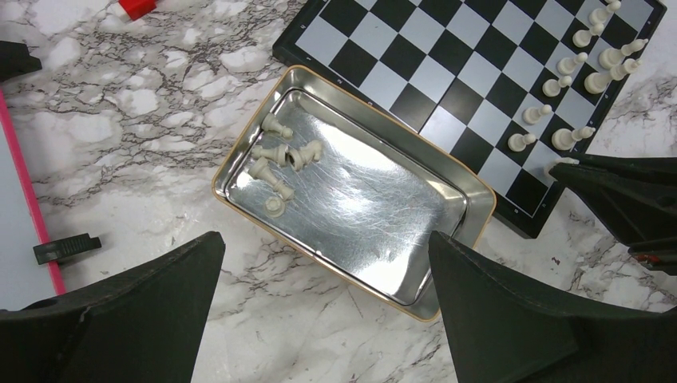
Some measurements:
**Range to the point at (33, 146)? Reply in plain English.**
Seen from the camera, the point at (33, 146) lies at a depth of 10.5 in.

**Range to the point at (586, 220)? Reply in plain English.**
Seen from the camera, the point at (586, 220) lies at a depth of 13.1 in.

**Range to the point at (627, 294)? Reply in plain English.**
Seen from the camera, the point at (627, 294) lies at a depth of 13.1 in.

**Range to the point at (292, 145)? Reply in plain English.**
Seen from the camera, the point at (292, 145) lies at a depth of 11.5 in.

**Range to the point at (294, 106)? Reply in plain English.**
Seen from the camera, the point at (294, 106) lies at a depth of 11.6 in.

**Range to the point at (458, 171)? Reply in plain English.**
Seen from the camera, the point at (458, 171) lies at a depth of 10.9 in.

